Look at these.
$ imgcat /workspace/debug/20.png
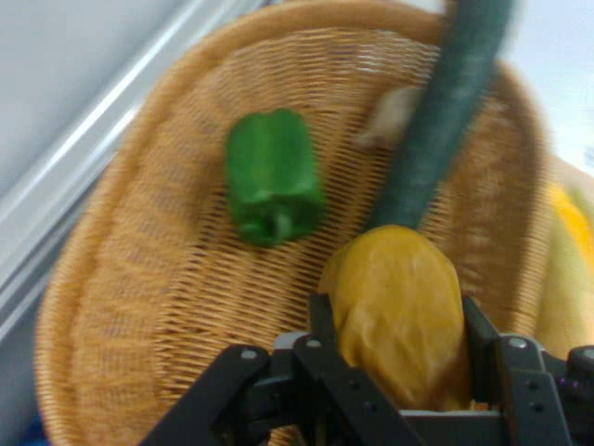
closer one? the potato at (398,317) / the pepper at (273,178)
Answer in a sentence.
When the potato at (398,317) and the pepper at (273,178) are compared by distance to the camera, the closer is the potato.
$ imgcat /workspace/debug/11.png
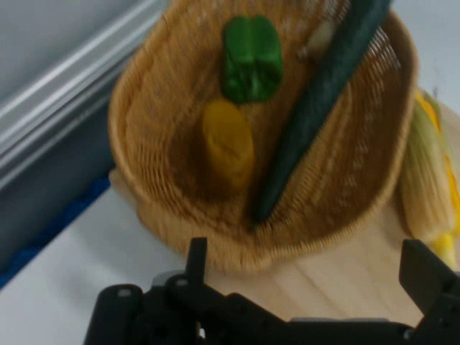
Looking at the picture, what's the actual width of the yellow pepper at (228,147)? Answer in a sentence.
For the yellow pepper at (228,147), the width is 4.4 centimeters.
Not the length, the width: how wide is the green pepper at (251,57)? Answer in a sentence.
A grasp on the green pepper at (251,57) requires a jaw opening of about 6.0 centimeters.
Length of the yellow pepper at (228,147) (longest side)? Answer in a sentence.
In the real world, the longest dimension of the yellow pepper at (228,147) is about 9.4 centimeters.
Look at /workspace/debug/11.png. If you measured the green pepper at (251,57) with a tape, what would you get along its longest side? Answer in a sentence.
The real-world length of the green pepper at (251,57) comes to approximately 9.3 centimeters.
